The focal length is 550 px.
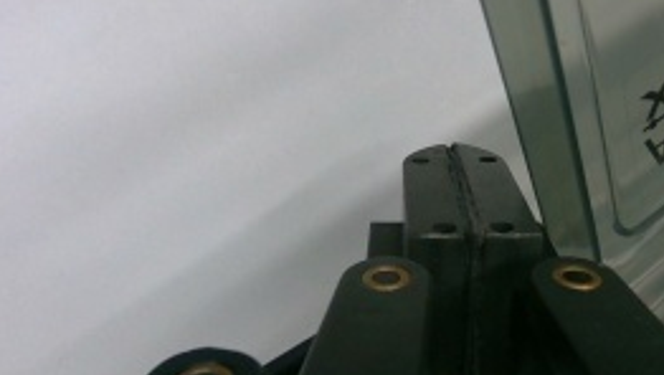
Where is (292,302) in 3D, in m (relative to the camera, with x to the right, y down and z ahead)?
(-0.008, 0.026, 0.125)

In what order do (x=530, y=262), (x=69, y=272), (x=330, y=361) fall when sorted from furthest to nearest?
(x=69, y=272) > (x=530, y=262) > (x=330, y=361)

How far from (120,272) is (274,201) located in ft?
0.12

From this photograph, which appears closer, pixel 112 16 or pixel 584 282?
pixel 584 282

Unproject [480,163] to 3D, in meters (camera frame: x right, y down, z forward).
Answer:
(0.030, -0.005, 0.108)

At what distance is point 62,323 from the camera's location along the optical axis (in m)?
0.13

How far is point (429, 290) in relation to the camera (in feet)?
0.24

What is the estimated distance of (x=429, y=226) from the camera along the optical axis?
86 mm

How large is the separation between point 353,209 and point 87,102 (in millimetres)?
69

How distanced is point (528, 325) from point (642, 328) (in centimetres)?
1.6

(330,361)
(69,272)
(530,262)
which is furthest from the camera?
(69,272)

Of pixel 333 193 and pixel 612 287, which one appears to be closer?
pixel 612 287

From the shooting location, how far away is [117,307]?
127 mm

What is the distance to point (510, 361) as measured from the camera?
0.08 metres

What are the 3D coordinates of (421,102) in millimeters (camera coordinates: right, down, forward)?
(23, -22, 139)

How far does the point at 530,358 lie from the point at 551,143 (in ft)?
0.23

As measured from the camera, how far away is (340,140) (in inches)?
5.38

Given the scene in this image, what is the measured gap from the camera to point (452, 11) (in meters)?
0.15

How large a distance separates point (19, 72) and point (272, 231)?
7.3 cm

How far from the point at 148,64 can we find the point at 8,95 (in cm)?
3.2

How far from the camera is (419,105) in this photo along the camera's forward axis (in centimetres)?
13.9

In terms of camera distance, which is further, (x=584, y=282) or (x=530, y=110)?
(x=530, y=110)

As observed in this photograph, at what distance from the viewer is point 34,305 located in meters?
0.13
